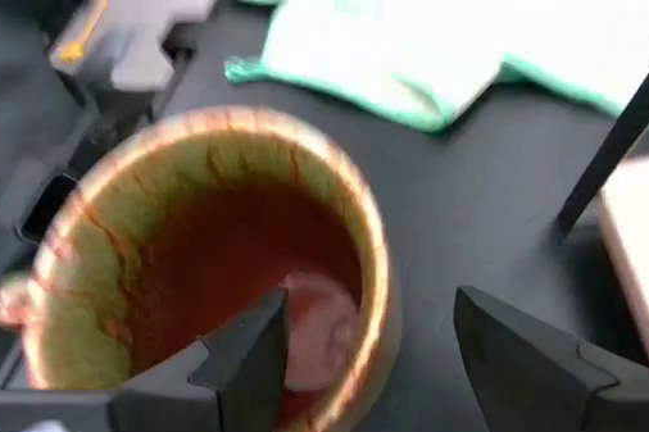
What vertical correction in the tool frame aligns the tool tip with the brown mug at column 219, row 146?
=> Go 36 mm up.
Measured only along the gripper's pointing direction, how far away from the fingertips is the brown mug at column 219, row 146?
=> The brown mug at column 219, row 146 is 35 mm ahead.
Should you shift left or right to be lined up with the brown mug at column 219, row 146?
=> Going by the photo, left.
